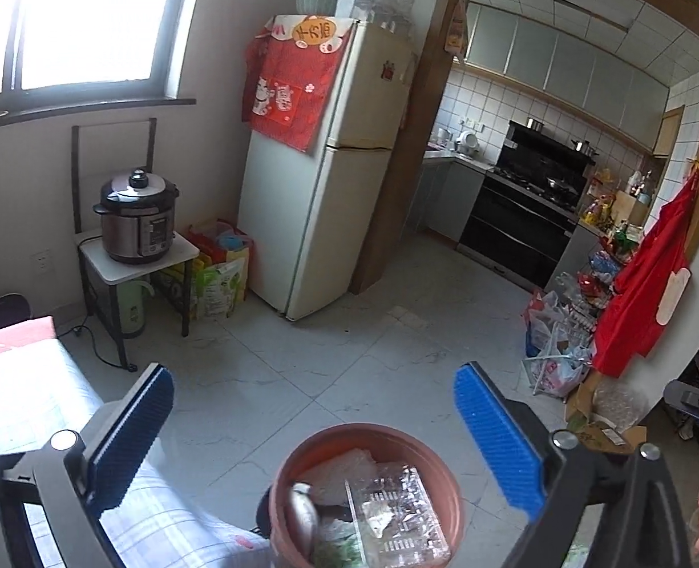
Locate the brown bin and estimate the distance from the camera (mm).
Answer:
(366, 509), 403 mm

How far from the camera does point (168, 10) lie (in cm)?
99.4

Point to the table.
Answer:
(1, 418)

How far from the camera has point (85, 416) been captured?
30.2 centimetres

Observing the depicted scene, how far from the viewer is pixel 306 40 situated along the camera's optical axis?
3.733ft

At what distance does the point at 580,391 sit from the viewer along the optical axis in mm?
1460

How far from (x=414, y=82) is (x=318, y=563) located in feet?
5.865

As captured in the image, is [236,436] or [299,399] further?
[299,399]

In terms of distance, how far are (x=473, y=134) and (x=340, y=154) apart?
2384 mm

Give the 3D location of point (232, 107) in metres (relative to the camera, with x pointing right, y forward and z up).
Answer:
(-0.529, 1.420, 0.821)

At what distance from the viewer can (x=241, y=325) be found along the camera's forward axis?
62.50 inches

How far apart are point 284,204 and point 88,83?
1.002m

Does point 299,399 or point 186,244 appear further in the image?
point 299,399

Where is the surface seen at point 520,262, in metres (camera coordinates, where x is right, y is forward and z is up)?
(1.523, 2.869, 0.178)

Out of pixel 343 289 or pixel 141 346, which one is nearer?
pixel 141 346

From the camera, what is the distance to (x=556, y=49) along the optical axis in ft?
7.112

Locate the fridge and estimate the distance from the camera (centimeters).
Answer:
(315, 172), 132.7 centimeters

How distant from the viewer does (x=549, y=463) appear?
6.7 cm

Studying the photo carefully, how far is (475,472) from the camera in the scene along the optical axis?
1230mm

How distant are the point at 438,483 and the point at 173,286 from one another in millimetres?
1322
